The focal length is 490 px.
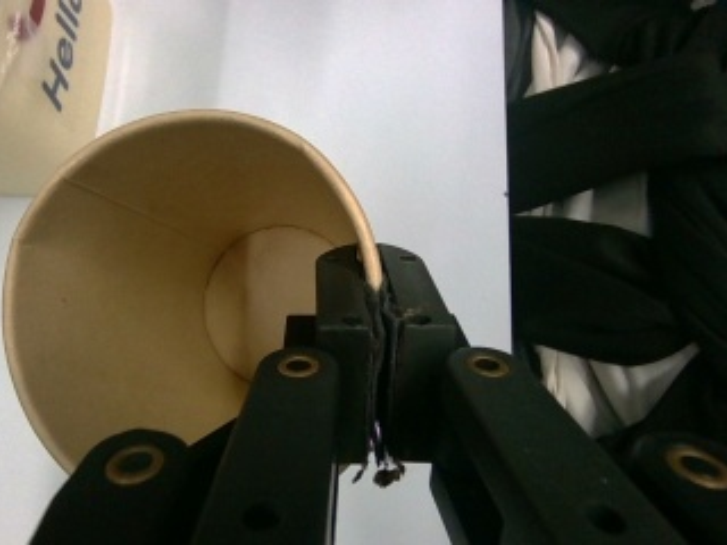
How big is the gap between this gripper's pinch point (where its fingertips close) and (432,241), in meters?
0.177

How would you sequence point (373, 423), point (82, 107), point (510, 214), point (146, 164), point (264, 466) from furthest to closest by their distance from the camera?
point (510, 214) > point (82, 107) > point (146, 164) > point (373, 423) > point (264, 466)

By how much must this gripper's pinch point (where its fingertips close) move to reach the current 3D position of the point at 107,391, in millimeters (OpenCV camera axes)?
(-70, 25, 16)

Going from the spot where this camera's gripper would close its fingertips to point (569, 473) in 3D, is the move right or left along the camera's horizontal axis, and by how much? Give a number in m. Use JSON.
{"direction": "right", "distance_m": 0.023}

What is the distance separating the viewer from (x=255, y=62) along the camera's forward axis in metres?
0.296

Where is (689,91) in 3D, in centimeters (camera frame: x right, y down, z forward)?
(16.2, -9.1, 26.1)

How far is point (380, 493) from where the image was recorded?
258 mm

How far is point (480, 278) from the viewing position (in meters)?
0.284

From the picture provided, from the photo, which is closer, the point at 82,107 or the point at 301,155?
the point at 301,155

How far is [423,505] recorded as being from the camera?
259mm

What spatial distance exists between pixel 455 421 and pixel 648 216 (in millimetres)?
247

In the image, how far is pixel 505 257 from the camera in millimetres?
287

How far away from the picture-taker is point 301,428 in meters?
0.060

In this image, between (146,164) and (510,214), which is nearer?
(146,164)

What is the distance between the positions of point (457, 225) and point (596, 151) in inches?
3.32

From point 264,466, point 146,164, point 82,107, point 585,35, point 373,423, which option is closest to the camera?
point 264,466

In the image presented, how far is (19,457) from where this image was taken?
0.244 meters

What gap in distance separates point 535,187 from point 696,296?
100 millimetres

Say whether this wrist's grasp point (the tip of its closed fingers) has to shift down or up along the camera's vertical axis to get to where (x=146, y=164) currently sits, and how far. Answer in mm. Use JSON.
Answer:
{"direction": "up", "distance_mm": 36}

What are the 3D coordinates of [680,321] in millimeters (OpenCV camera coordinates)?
(156, 24, 259)

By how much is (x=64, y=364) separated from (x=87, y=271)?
0.100ft

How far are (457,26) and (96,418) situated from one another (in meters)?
0.298

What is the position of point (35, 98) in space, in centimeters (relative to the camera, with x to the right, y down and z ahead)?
(-15.1, -8.0, 21.3)

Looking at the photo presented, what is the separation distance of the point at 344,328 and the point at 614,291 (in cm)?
23.8

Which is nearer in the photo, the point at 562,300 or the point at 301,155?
the point at 301,155

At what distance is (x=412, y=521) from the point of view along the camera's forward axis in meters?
0.257

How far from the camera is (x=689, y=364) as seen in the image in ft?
0.883
